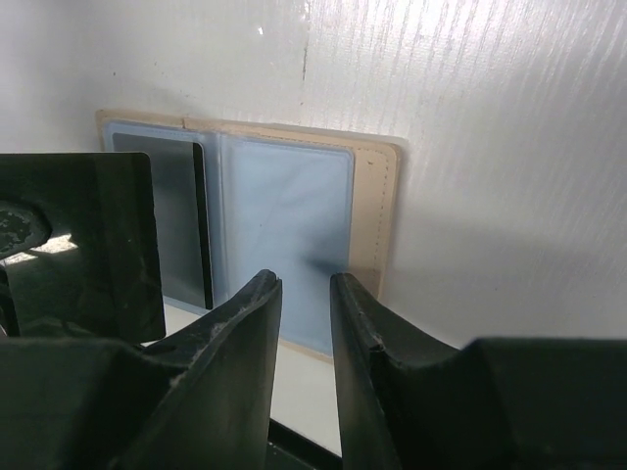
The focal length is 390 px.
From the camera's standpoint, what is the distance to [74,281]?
0.15 metres

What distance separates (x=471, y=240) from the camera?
13.9 centimetres

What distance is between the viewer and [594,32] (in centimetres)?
10.6

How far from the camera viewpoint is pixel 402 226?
0.489 ft

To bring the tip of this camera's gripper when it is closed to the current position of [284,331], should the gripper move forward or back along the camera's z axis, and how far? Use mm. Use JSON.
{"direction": "forward", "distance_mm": 38}

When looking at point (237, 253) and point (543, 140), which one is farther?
point (237, 253)

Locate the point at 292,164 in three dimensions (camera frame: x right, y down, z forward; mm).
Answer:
(-7, -27, 154)

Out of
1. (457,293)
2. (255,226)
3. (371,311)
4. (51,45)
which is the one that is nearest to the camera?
(371,311)

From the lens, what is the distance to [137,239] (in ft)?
0.51

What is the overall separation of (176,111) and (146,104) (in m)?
0.02

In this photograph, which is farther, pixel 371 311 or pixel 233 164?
pixel 233 164

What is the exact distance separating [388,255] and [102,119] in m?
0.16

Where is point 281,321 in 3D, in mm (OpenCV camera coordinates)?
(-14, 43, 185)

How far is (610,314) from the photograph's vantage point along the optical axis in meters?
0.13

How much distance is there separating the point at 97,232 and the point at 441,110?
135 mm

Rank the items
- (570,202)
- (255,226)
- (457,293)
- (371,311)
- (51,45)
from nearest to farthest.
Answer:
(371,311) < (570,202) < (457,293) < (255,226) < (51,45)

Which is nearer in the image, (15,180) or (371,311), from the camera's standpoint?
(371,311)

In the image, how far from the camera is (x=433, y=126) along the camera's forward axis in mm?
132

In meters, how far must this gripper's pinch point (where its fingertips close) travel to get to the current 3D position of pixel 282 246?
0.03

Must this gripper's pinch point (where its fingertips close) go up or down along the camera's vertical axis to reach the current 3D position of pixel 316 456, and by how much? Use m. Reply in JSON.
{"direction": "down", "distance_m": 0.109}

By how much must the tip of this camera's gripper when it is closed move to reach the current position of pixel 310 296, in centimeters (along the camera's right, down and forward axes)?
(0.2, 1.0, 2.3)

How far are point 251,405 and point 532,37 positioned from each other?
127 mm

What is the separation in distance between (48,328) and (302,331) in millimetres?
104

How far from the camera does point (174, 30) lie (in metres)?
0.17

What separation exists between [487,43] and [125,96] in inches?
6.49

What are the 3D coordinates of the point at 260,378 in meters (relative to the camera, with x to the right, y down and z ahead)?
(-0.013, 0.037, 0.098)

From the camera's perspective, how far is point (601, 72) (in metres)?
0.11
